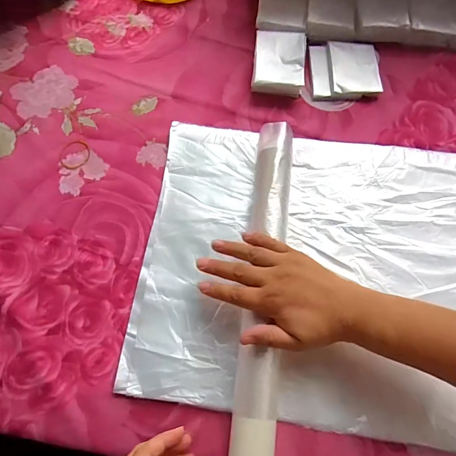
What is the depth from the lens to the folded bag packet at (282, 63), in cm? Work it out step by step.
Opposite edges: (279, 31), (279, 94)
Actual span across the view ≈ 8.4 cm
Span in pixels = 94 - 31 = 63 px
Focal length ≈ 350 px
Depth = focal length * actual span / span in pixels = 350 * 8.4 / 63 = 46.7 cm
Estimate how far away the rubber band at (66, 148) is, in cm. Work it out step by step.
Opposite edges: (60, 155), (90, 155)
Actual span across the view ≈ 3.7 cm
Span in pixels = 90 - 60 = 30 px
Depth = focal length * actual span / span in pixels = 350 * 3.7 / 30 = 43.2 cm
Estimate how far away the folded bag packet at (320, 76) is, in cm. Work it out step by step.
Opposite edges: (318, 45), (322, 99)
Actual span across the view ≈ 7.2 cm
Span in pixels = sqrt((322 - 318)^2 + (99 - 45)^2) = 54 px
Depth = focal length * actual span / span in pixels = 350 * 7.2 / 54 = 46.7 cm
